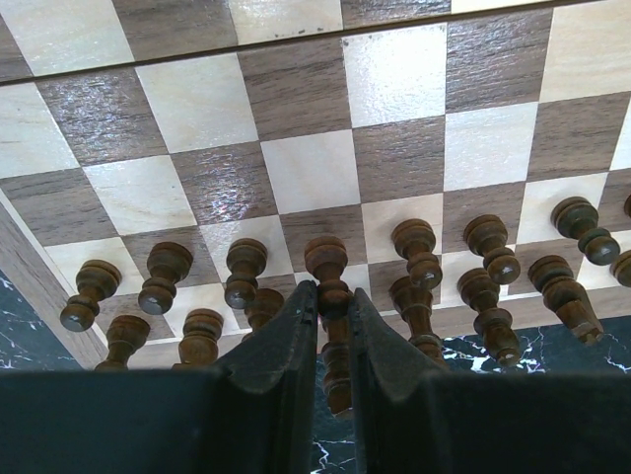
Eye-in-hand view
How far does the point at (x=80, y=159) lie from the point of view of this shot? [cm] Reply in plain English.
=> Somewhere near 14.5 cm.
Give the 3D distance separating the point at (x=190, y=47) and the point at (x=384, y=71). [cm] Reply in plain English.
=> Roughly 5.7 cm in a straight line.
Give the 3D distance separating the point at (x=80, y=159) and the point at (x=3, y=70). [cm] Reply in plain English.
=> ~3.1 cm
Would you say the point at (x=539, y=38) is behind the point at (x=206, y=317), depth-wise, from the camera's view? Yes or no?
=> no
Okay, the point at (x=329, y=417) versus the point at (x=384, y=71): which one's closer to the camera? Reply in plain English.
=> The point at (x=384, y=71) is nearer.
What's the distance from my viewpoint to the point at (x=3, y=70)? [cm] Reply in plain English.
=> 12.8 cm or so.
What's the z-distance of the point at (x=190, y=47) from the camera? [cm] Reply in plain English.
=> Roughly 12.4 cm from the viewpoint.
